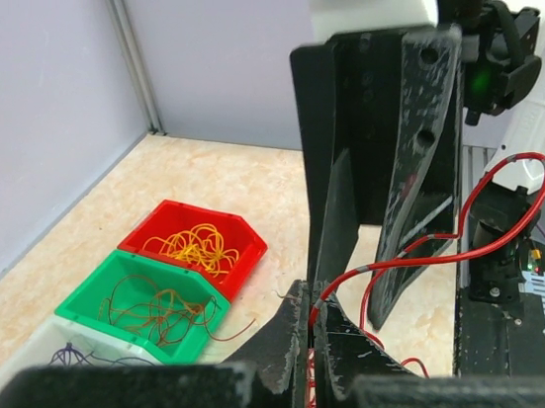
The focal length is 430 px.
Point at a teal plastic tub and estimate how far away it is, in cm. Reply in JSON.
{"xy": [131, 277], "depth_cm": 61.4}
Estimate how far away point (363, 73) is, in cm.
19.4
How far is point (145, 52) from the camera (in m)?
0.933
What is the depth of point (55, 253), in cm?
72.2
